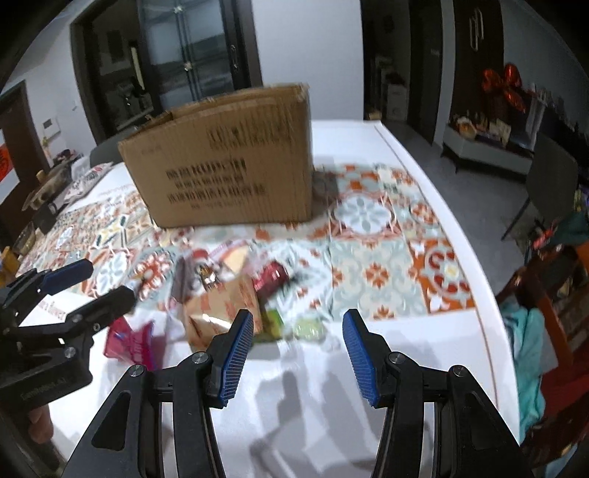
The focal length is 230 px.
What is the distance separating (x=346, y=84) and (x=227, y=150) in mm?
1262

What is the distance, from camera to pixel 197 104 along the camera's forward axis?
279mm

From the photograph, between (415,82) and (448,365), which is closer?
(448,365)

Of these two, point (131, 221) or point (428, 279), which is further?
point (131, 221)

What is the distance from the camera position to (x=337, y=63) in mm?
934

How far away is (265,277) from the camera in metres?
0.21

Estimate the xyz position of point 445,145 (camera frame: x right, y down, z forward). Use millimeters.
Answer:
(1564, -1142, 1824)

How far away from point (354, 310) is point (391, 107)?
3.62m

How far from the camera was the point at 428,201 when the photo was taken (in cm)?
29.1

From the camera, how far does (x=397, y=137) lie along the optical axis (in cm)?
231.0

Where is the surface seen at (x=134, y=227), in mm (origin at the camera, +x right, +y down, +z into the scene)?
(-287, -46, 323)

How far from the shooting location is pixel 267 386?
0.16 metres

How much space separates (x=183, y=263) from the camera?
0.759 feet

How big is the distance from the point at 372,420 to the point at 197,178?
0.29m

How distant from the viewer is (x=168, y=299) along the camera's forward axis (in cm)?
22.1

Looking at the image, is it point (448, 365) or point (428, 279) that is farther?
point (428, 279)

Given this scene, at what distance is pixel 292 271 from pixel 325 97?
1.30 metres

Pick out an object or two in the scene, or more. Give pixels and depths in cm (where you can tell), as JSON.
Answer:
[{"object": "dark chair", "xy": [550, 184]}, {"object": "small pale green snack", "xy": [311, 329], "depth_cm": 18.8}, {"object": "tan packet", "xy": [221, 309], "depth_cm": 16.3}, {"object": "box", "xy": [225, 162], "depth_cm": 21.5}]
